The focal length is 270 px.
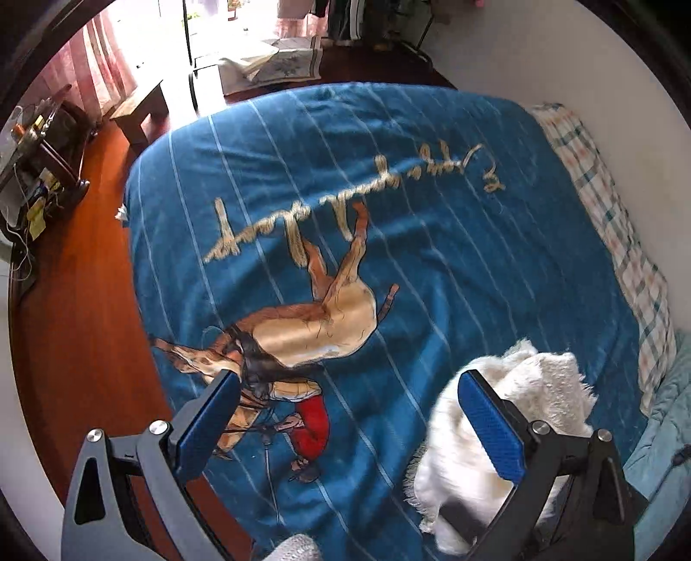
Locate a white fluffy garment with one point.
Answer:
(550, 388)

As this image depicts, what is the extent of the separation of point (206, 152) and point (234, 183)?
2.85 inches

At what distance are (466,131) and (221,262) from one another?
43.1 cm

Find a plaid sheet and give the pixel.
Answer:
[622, 242]

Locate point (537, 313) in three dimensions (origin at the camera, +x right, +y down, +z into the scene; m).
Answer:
(0.300, 0.033, 0.333)

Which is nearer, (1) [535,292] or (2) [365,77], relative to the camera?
(1) [535,292]

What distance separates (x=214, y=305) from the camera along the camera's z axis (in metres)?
0.254

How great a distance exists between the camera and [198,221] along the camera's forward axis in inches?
10.30

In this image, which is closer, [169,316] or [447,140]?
[169,316]

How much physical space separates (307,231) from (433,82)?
1.530 metres

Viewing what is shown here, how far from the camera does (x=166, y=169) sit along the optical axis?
0.260 meters

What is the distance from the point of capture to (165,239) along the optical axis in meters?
0.252

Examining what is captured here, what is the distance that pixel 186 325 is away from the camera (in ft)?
0.802

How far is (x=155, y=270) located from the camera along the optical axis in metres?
0.247

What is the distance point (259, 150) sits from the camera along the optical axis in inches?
11.26

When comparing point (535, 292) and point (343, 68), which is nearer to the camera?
point (535, 292)

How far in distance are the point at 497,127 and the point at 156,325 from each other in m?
0.632

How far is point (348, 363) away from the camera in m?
0.274

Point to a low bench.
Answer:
[143,108]

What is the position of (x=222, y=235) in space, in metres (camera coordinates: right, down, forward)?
(-0.138, -0.064, 0.265)

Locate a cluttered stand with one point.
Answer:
(39,156)

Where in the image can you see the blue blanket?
(389, 181)
